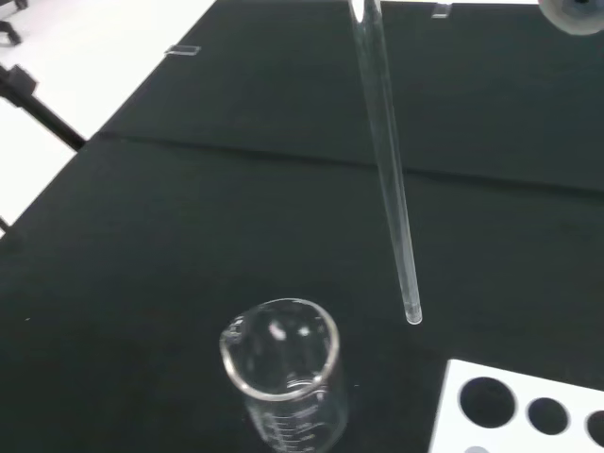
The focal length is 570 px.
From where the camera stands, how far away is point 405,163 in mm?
587

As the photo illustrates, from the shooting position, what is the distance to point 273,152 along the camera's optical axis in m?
0.630

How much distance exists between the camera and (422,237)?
517mm

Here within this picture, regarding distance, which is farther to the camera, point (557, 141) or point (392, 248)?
point (557, 141)

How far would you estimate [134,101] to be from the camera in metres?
0.742

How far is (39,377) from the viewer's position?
473mm

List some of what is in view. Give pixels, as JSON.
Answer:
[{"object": "beaker", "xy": [280, 362]}, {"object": "rod", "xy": [387, 170]}]

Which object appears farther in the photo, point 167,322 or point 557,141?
point 557,141

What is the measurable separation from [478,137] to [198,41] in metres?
0.438

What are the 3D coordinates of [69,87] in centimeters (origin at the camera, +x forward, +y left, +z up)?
(211.6, 85.6, 51.1)

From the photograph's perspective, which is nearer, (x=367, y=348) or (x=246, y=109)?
(x=367, y=348)

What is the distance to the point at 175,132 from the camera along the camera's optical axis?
68.3 cm

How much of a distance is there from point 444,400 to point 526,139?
358 mm

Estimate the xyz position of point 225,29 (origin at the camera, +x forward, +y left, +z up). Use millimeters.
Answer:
(840, 115, 287)

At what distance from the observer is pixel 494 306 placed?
0.458 m

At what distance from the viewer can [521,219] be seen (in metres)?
0.515

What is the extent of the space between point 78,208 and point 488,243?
414mm

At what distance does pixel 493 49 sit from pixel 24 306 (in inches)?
23.21
